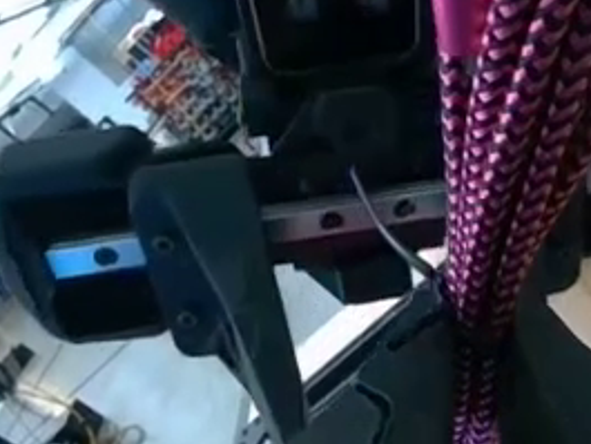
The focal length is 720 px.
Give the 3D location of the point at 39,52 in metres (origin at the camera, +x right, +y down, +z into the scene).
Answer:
(-1.512, -1.024, 4.642)

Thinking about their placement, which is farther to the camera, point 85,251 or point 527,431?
point 85,251

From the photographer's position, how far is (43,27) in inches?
181.34

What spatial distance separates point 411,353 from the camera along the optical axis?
8.2cm

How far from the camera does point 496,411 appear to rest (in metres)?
0.09

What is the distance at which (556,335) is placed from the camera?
0.09 m

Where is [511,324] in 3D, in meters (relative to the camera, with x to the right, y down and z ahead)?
(0.028, 0.013, 0.089)

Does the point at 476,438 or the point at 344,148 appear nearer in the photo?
the point at 476,438

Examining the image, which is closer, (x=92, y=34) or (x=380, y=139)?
(x=380, y=139)

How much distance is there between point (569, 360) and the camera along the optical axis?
78 millimetres

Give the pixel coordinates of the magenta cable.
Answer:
[558, 97]

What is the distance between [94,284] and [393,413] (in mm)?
152

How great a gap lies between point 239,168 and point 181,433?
11.120ft

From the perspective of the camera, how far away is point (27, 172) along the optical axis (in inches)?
7.39

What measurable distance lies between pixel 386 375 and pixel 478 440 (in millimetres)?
28

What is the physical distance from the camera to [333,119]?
0.639ft

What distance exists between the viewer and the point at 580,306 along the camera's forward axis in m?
0.51

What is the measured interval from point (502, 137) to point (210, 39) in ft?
0.63
